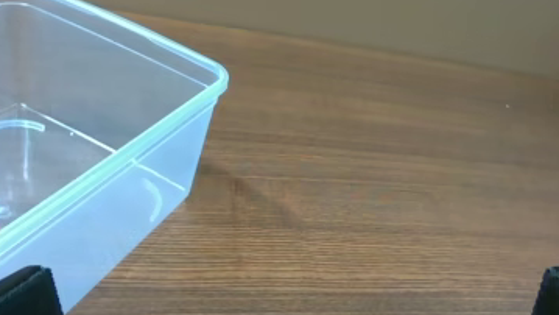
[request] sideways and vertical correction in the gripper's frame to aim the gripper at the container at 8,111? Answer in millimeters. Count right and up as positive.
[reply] [-224, -96]
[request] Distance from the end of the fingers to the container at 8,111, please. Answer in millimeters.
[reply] 366
